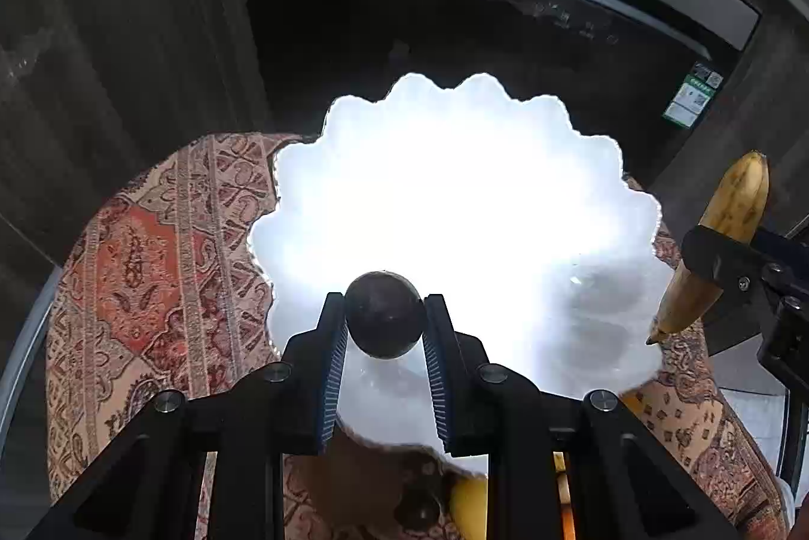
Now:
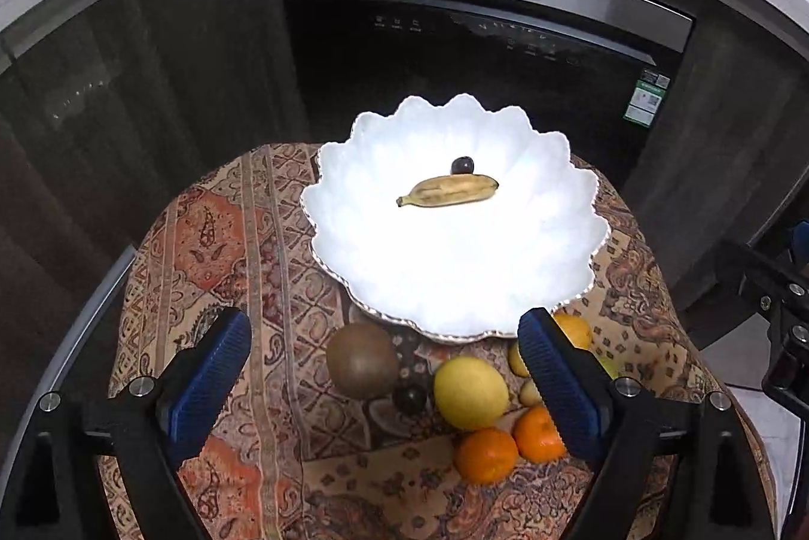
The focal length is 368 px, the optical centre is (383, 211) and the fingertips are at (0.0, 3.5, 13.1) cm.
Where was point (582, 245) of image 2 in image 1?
[639, 298]
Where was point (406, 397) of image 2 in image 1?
[417, 516]
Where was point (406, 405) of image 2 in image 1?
[412, 520]
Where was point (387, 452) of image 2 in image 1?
out of view
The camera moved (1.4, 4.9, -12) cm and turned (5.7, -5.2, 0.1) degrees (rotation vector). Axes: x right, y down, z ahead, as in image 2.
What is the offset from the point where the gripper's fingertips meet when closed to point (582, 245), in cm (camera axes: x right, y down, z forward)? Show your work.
Match in image 1: (639, 298)
Lens distortion: too large to triangulate
Estimated depth ≈ 30.7 cm
Right of the camera ≈ 18.5 cm
Down from the camera ≈ 3.2 cm
From the fingertips = (right, down, depth) - fingertips = (18.5, 3.2, 30.7) - (0.0, 3.5, 13.1) = (18.5, -0.3, 17.6) cm
Between the fingers? no
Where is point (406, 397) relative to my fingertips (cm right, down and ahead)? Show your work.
Match in image 1: (417, 516)
Lens distortion: too large to triangulate
Estimated depth ≈ 25.9 cm
Right of the camera ≈ 1.8 cm
Down from the camera ≈ 14.4 cm
From the fingertips = (right, down, depth) - fingertips = (1.8, 14.4, 25.9) - (0.0, 3.5, 13.1) = (1.8, 10.9, 12.8) cm
Between the fingers? no
